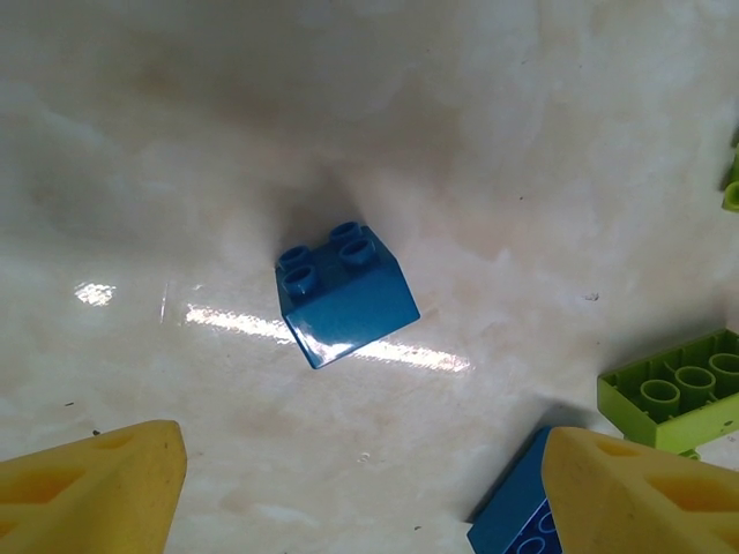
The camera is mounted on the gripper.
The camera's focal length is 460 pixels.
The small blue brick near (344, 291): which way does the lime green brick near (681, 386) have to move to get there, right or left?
left
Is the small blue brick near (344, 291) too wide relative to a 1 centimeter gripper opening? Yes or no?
Yes
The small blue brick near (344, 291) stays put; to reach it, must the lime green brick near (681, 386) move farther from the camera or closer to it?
closer
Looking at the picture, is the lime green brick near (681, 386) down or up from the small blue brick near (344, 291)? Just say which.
down
